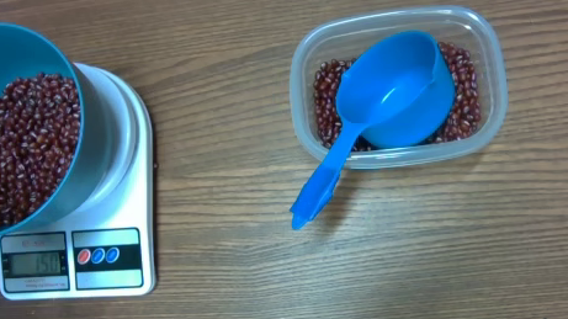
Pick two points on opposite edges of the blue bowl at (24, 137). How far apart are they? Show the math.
Real size: about 15.7 cm
Edge pixels: (24, 27), (24, 229)
Size in the image = 229 - 27 = 202 px
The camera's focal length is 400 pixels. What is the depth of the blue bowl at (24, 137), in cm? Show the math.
Distance from the camera = focal length * real size / size in the image = 400 * 15.7 / 202 = 31.1 cm
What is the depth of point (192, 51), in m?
0.400
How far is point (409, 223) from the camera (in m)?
0.358
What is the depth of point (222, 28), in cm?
39.9
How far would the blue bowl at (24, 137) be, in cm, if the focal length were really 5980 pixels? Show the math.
Distance from the camera = focal length * real size / size in the image = 5980 * 15.7 / 202 = 464.8 cm
